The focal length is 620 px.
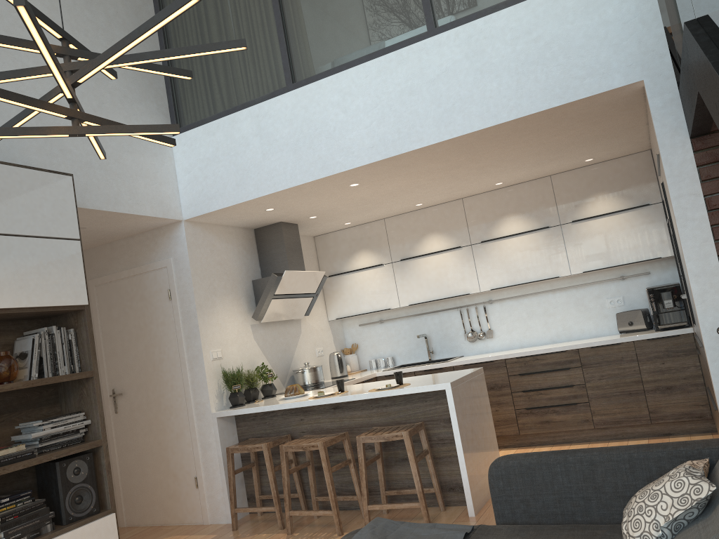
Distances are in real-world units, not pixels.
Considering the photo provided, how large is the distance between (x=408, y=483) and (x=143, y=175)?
3.00 m

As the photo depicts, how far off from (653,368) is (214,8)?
15.1 ft

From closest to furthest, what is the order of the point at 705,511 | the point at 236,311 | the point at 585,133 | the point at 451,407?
1. the point at 705,511
2. the point at 451,407
3. the point at 585,133
4. the point at 236,311

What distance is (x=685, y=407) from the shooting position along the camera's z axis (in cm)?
503

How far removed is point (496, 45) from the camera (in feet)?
12.9

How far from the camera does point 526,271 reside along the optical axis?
5.87 m

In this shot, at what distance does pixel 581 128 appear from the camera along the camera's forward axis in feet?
14.3

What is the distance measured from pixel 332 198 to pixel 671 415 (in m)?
3.29

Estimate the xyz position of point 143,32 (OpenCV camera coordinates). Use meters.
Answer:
(-0.57, -0.63, 1.65)

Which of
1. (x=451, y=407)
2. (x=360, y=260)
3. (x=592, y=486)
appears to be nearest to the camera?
(x=592, y=486)

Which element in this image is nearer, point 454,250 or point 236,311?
point 236,311

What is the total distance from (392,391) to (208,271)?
6.39ft

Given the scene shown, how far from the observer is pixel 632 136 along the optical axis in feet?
15.9

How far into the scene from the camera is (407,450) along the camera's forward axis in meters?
3.95

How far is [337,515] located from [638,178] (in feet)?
12.5

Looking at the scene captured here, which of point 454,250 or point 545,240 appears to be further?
point 454,250

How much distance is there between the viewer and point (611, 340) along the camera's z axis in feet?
17.3

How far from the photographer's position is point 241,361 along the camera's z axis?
17.5 ft

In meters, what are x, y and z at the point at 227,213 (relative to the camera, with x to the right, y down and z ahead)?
(-1.07, -0.45, 5.06)

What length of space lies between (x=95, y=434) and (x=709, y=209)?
144 inches

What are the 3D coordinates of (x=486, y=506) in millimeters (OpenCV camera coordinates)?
(835, 1562, 4103)

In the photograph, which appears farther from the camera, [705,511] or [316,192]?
[316,192]

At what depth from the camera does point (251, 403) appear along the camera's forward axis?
507 cm
